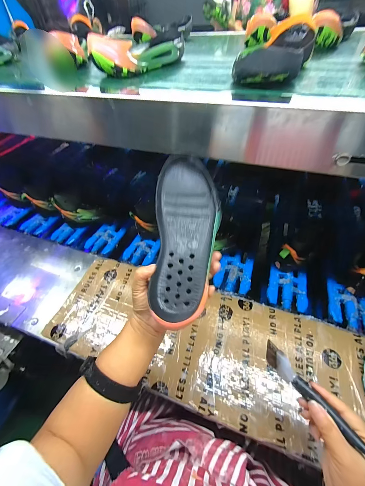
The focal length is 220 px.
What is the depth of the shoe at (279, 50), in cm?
34.0
